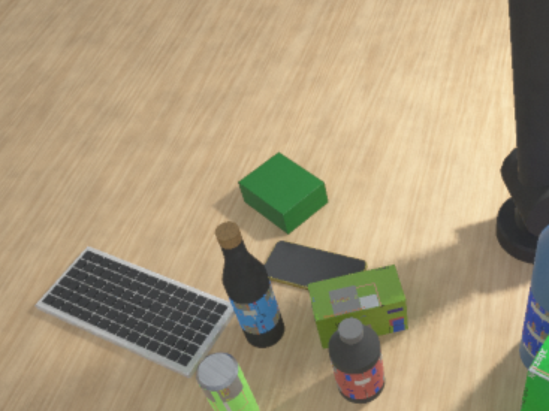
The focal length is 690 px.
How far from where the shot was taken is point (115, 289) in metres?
1.103

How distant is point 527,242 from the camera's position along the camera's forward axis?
990mm

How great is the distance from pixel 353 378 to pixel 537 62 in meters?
0.438

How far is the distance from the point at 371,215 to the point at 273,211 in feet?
0.532

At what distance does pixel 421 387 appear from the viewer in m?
0.906

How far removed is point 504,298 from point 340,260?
25.6cm

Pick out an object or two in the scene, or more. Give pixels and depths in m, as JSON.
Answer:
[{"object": "can", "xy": [228, 392], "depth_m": 0.827}, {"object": "bottle", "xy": [356, 362], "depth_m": 0.835}]

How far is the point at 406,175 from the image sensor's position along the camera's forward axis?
1.174 meters

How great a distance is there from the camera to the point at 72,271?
114.6cm

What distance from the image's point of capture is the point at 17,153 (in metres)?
1.405

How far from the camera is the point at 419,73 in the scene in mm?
1350

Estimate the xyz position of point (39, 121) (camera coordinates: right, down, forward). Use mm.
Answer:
(-469, -166, 1461)

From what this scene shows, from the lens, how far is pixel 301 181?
1.139m

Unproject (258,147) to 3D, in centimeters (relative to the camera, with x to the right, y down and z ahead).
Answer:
(-2.9, -10.6, 129.1)
